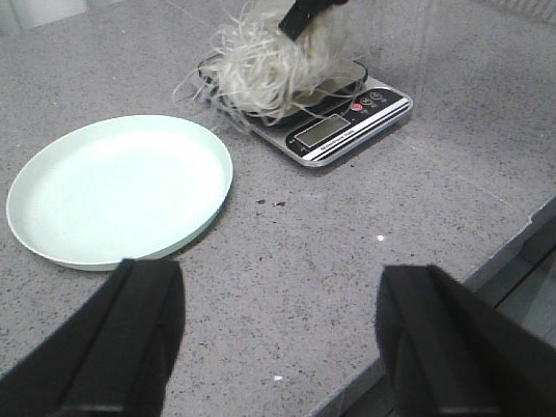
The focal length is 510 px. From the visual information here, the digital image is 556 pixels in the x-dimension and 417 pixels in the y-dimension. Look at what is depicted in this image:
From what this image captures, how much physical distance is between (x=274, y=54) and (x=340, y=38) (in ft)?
0.232

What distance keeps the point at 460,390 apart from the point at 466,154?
42.5cm

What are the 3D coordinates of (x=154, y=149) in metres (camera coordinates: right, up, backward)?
(-0.118, 0.056, -0.483)

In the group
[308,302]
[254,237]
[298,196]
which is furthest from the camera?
[298,196]

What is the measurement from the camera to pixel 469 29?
0.646 meters

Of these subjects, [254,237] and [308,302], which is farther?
[254,237]

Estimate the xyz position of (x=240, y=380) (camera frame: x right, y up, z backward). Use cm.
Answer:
(-2.3, -10.6, -32.5)

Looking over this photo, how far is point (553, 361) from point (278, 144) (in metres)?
0.390

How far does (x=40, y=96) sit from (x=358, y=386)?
1.511 ft

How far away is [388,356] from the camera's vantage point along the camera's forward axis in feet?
0.341

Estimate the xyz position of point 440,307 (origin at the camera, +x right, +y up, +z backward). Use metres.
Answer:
(0.031, -0.019, -0.097)

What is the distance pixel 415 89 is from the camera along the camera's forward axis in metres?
0.552

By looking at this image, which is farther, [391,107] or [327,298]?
[391,107]

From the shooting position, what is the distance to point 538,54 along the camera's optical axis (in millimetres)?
595

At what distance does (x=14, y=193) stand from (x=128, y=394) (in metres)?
0.402

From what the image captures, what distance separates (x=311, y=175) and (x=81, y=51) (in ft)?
1.238

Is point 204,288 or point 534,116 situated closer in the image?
point 204,288

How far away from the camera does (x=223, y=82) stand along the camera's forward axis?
45.5 cm

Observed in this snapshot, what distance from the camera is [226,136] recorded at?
0.499 metres

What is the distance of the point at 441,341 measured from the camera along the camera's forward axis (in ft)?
0.292

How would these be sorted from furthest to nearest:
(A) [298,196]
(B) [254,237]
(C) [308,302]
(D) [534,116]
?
(D) [534,116], (A) [298,196], (B) [254,237], (C) [308,302]

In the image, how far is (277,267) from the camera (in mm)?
385

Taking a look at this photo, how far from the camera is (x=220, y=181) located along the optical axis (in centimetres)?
44.0
